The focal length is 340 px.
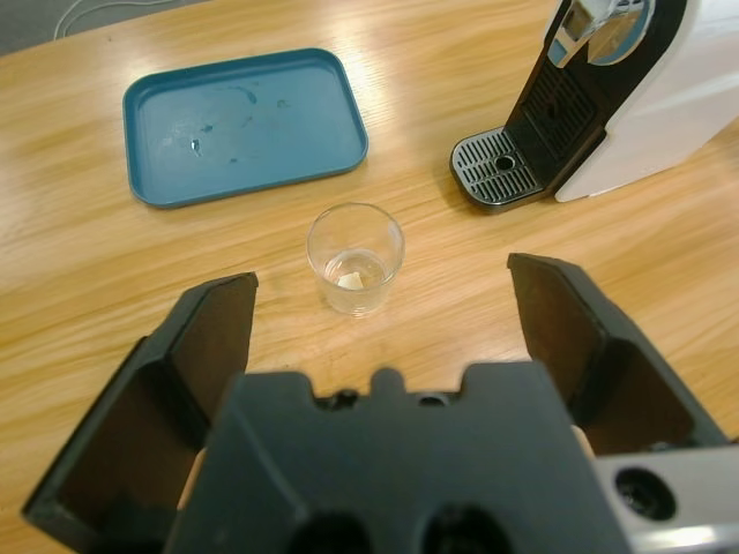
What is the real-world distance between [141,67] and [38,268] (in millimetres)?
251

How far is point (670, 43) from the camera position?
193mm

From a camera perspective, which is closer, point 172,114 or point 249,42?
point 172,114

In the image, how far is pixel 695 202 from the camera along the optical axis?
37.8 cm

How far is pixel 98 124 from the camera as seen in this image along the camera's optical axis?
35.9 cm

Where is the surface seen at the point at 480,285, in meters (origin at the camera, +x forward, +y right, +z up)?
(0.334, 0.101, 0.013)

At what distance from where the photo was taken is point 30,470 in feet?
0.860

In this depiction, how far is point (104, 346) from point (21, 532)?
0.503 ft

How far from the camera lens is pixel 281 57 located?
388 mm

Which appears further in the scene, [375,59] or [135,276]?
[375,59]

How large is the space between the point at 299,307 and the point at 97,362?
0.176m

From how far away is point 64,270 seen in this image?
0.312m

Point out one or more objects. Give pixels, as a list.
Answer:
- glass [355,260]

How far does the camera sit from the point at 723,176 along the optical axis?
15.48 inches

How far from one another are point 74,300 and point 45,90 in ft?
0.861

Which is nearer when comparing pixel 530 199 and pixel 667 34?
pixel 667 34

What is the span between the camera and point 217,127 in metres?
0.366

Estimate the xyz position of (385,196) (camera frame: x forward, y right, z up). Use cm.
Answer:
(35.7, 0.8, 10.7)
